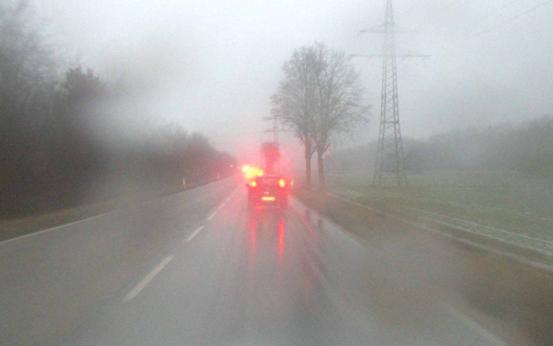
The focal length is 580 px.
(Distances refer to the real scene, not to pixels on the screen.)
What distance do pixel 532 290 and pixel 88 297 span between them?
576 centimetres

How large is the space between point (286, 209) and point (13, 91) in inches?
504

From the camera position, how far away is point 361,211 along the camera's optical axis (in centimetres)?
2027

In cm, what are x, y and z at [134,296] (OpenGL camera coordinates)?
(-176, -145, -721)

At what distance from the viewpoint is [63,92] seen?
106ft

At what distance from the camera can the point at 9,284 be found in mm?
7898

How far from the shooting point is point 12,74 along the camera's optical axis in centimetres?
2541

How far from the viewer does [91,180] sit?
34426 mm

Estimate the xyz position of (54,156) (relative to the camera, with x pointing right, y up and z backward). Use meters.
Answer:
(-10.68, 0.73, -27.88)

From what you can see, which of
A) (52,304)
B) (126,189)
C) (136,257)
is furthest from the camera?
(126,189)

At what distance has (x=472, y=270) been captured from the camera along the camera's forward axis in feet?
30.1

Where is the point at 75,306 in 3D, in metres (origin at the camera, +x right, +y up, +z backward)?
(-2.32, -1.47, -6.72)

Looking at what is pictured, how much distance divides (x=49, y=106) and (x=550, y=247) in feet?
81.3

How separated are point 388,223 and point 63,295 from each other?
10.0 meters

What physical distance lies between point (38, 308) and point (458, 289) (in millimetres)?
5450

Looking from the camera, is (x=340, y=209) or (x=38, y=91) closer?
(x=340, y=209)

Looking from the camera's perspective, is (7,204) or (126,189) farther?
(126,189)

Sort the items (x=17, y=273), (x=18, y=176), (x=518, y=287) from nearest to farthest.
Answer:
(x=518, y=287)
(x=17, y=273)
(x=18, y=176)

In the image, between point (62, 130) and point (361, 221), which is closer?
point (361, 221)

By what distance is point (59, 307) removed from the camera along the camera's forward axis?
21.7ft

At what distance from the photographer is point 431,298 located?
7.63m

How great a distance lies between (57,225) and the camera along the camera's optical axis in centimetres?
1655

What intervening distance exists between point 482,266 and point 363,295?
263cm
